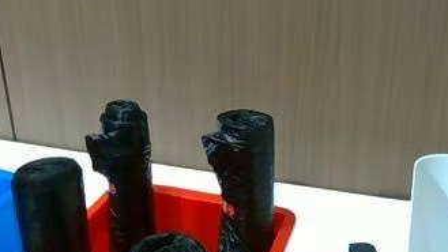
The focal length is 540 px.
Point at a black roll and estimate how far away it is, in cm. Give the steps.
Position in the image: (48, 185)
Endpoints: (21, 244), (88, 236)
Apparent size = √((88 - 21)² + (244 - 236)²) = 67 px
Actual size ≈ 4.2 cm
Depth = focal length × actual size / apparent size = 540 × 4.2 / 67 = 33.9 cm
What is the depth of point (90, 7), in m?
0.646
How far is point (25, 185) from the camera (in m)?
0.333
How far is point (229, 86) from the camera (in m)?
0.627
